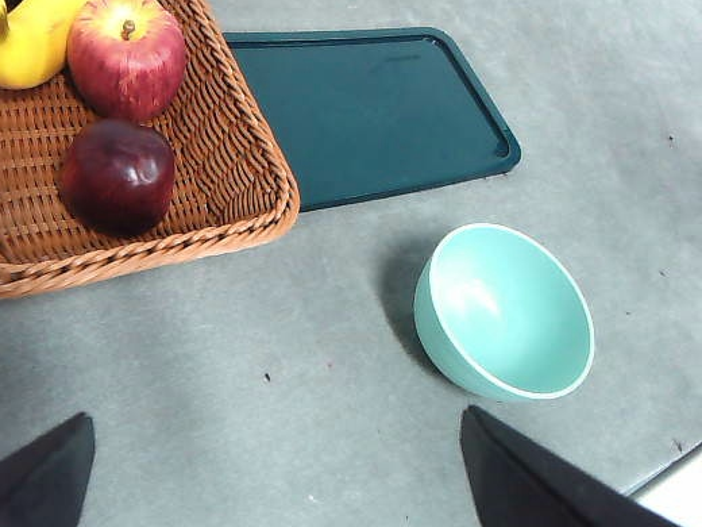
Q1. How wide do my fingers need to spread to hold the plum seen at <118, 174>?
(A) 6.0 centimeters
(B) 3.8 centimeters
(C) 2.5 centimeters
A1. (A)

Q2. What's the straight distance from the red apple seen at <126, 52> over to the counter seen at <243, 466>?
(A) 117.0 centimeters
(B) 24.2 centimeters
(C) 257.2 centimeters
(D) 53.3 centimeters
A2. (B)

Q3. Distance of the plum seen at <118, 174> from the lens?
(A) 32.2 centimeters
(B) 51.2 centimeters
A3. (A)

